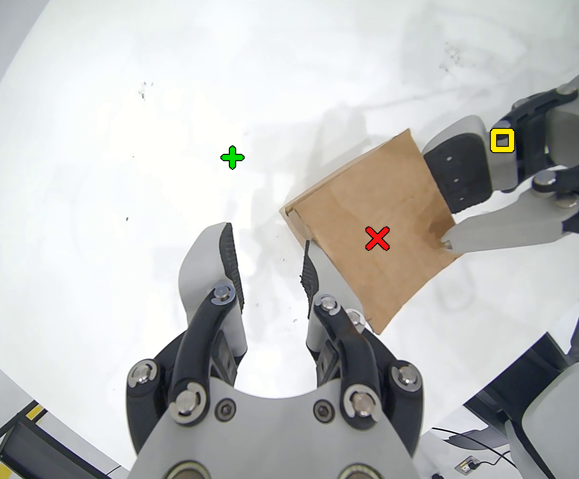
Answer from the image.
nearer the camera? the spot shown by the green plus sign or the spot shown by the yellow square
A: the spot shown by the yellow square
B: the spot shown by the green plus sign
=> A
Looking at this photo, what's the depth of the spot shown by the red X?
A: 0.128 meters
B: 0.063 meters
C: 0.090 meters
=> A
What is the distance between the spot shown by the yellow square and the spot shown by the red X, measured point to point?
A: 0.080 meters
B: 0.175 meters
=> A
